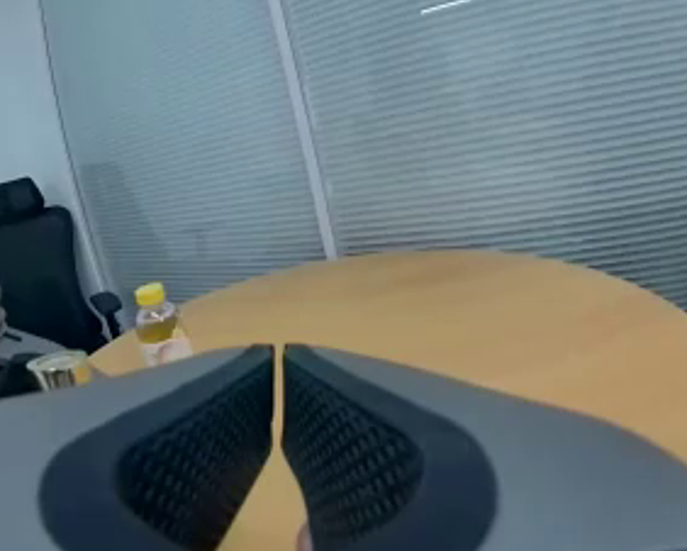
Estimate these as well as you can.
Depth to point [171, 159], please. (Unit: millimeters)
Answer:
~1055 mm
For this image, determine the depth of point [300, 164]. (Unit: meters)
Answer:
~0.929 m
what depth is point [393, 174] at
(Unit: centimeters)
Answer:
~87.3 cm
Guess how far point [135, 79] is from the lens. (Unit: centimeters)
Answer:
~96.5 cm
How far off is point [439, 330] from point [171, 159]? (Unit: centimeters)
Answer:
~94.3 cm
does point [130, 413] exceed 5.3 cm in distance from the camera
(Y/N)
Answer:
Y
